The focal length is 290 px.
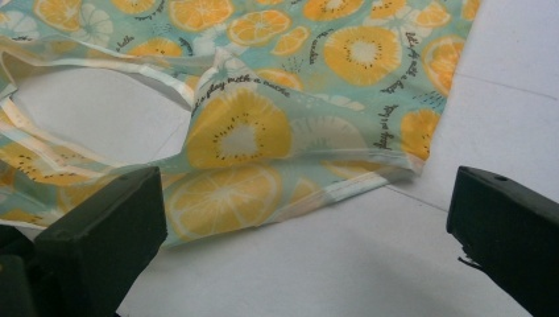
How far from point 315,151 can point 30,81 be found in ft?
0.759

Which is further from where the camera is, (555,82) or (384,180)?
(555,82)

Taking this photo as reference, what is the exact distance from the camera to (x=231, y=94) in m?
0.127

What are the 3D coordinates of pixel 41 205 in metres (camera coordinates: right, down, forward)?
(-0.124, 0.025, 0.149)

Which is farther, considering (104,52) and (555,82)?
(104,52)

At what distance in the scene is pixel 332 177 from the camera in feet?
0.457

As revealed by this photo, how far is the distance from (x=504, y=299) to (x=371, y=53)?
0.141 metres

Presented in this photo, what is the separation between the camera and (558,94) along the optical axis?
0.161 metres

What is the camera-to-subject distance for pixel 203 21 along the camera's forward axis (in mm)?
230

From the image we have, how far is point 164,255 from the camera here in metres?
0.134

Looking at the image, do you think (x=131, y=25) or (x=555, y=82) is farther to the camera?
(x=131, y=25)

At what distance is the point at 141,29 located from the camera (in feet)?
0.748

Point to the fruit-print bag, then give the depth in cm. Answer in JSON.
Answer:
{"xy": [277, 132], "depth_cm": 13.0}

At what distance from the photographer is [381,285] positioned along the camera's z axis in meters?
0.119

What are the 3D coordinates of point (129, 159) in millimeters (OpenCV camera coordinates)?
(-87, 1, 166)

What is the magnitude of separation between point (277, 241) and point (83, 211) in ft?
0.282

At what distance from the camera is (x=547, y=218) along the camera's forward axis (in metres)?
0.060

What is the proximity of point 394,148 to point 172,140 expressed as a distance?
4.87 inches
